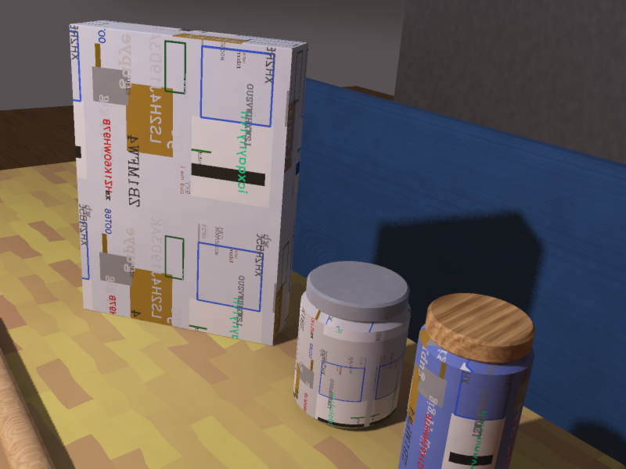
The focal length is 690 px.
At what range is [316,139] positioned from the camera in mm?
1208

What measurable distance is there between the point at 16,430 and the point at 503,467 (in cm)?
32.9

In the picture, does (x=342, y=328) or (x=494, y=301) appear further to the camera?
(x=342, y=328)

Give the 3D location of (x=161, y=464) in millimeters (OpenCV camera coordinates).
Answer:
(-107, 164, 487)

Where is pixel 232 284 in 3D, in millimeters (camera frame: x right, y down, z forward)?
(-74, 47, 633)

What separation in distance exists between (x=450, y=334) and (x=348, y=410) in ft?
0.477

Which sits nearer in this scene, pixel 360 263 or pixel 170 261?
pixel 360 263

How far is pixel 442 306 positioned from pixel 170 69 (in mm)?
304

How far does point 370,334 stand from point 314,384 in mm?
65

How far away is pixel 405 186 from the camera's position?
3.502ft

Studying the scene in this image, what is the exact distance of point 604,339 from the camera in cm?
85.9

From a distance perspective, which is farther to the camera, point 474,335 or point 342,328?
point 342,328

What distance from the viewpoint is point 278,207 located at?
0.596 meters

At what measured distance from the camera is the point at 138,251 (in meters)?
0.645

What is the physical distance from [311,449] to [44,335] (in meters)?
0.281

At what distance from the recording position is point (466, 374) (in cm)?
41.5

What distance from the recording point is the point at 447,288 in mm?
1042

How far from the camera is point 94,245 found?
2.146ft

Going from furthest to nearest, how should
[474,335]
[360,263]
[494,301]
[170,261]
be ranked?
[170,261] > [360,263] > [494,301] > [474,335]

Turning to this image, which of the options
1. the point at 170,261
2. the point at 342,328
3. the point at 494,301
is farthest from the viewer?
the point at 170,261

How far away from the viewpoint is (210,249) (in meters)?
0.626

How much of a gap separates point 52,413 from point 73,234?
36.4 cm

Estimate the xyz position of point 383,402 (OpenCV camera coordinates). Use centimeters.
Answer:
(5.5, 13.2, 53.6)
